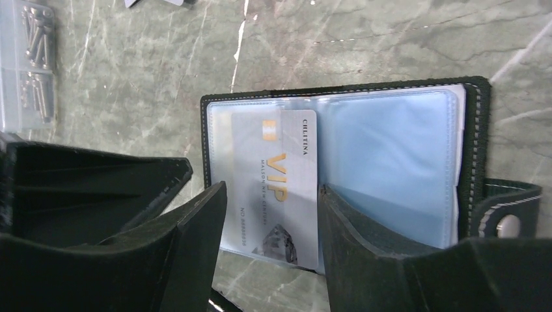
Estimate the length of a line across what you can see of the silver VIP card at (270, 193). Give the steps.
Real size ≈ 8.7 cm
Endpoints: (269, 111), (271, 258)
Apparent size = √((271 − 269)² + (258 − 111)²) = 147 px
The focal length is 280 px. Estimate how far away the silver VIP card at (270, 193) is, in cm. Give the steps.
Depth = focal length × real size ÷ apparent size = 280 × 8.7 ÷ 147 = 16.6 cm
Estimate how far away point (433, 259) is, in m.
0.041
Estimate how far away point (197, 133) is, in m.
0.201
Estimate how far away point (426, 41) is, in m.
0.121
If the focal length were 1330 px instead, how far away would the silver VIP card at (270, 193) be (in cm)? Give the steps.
Depth = focal length × real size ÷ apparent size = 1330 × 8.7 ÷ 147 = 78.7 cm
